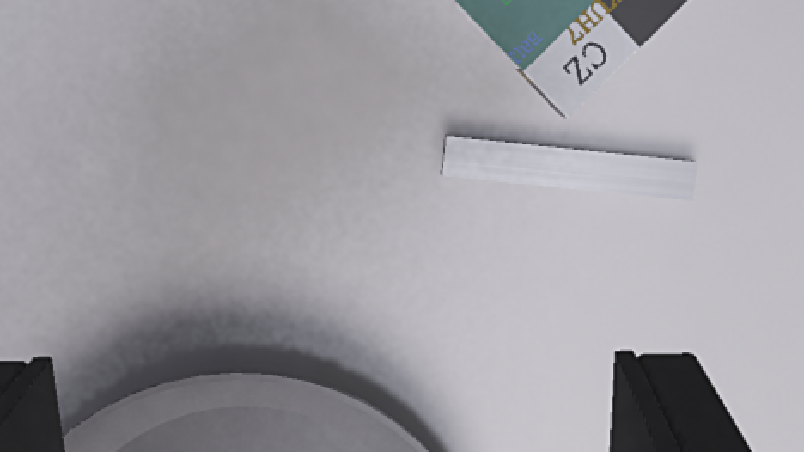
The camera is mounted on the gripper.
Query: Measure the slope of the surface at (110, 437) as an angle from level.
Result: ~28°
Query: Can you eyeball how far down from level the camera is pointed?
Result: ~78°
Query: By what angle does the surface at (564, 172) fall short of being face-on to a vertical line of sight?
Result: ~0°
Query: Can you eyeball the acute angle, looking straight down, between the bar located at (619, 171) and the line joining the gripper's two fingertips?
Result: ~7°
